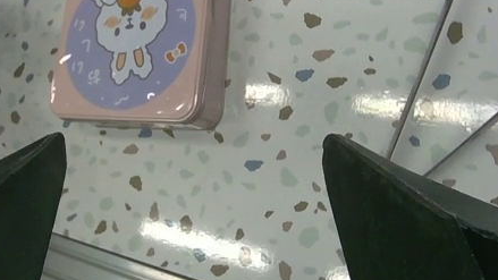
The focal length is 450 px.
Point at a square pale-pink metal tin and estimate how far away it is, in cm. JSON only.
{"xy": [144, 44], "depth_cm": 45.8}
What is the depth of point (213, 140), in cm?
47.3
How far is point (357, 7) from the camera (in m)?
0.433
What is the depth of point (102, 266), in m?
0.501
